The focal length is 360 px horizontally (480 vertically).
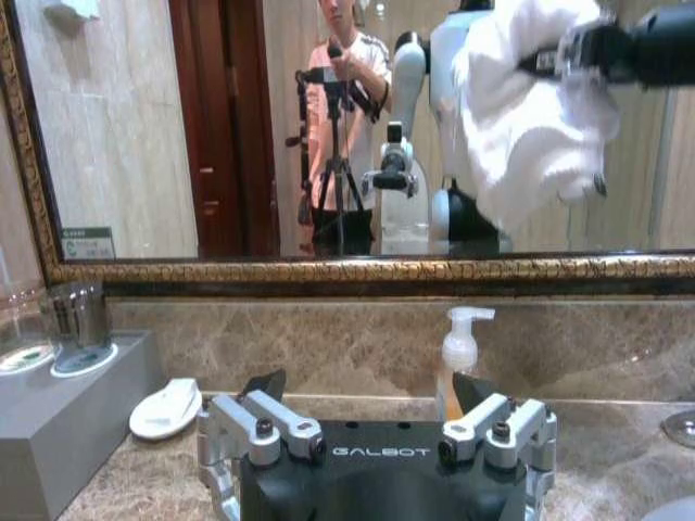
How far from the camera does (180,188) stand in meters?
1.165

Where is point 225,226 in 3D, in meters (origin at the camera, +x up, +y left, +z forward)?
(0.162, 0.703, 1.996)

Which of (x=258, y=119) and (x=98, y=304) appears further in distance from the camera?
(x=258, y=119)

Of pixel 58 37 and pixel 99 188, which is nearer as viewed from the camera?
pixel 58 37

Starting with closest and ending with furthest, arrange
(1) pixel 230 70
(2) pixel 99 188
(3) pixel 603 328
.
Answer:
(3) pixel 603 328 → (2) pixel 99 188 → (1) pixel 230 70

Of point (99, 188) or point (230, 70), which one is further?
point (230, 70)

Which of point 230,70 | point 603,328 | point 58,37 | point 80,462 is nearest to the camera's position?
point 80,462

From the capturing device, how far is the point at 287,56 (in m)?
1.927

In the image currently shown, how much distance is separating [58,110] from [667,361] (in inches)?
46.31

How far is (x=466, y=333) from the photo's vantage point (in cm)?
45.4

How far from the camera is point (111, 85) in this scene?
0.883 meters

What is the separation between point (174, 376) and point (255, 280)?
21.8cm

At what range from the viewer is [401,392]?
59.4 cm

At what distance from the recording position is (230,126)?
1892 mm

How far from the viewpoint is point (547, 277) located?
0.521 meters

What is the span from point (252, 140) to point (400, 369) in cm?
158.8

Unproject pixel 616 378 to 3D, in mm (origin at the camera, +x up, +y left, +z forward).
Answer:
(-134, -419, 551)

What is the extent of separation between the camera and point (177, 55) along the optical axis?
1.124 metres

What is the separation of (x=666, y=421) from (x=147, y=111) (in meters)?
1.258

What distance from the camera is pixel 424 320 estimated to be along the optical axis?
1.856ft

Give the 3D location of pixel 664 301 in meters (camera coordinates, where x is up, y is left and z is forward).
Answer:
(-0.041, -0.467, 0.522)

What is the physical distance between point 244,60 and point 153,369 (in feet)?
5.077

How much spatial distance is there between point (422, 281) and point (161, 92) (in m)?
0.952
